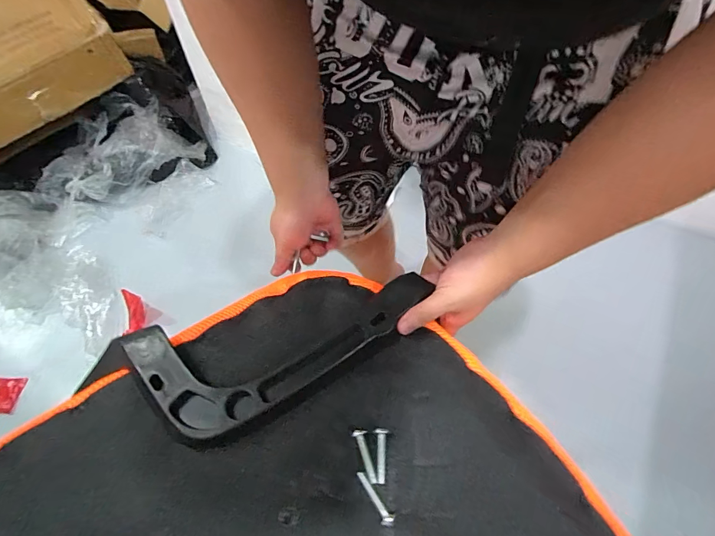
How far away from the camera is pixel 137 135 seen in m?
1.134

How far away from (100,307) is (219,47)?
84.5 cm

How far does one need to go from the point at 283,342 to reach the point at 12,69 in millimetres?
1274

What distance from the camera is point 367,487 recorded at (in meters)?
0.280

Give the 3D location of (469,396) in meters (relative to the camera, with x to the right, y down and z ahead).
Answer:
(0.093, 0.107, 0.312)

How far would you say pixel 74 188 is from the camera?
1058 mm

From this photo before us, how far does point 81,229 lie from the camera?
105.3 cm

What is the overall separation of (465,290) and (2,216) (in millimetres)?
1173

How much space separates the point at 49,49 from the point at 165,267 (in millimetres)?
707

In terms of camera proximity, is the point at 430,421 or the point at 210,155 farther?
the point at 210,155

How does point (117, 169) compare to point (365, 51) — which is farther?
point (117, 169)

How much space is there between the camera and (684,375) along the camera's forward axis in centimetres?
106.7

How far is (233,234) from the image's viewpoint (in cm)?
119.8

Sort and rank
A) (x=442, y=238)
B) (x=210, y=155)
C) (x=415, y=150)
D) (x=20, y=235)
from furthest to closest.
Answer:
(x=210, y=155)
(x=20, y=235)
(x=442, y=238)
(x=415, y=150)

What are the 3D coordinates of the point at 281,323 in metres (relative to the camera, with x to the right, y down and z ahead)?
(-0.072, 0.052, 0.356)

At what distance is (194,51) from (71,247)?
0.645m

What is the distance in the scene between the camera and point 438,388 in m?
0.317

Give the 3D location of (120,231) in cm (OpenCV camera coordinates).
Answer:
(-67.3, -10.5, 107.1)

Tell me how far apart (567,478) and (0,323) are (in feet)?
3.970

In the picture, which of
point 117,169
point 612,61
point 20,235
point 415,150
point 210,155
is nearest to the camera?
point 612,61

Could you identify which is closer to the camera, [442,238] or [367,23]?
[367,23]

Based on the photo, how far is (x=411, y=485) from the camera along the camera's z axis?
28.0cm

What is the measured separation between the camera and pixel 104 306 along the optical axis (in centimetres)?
91.9
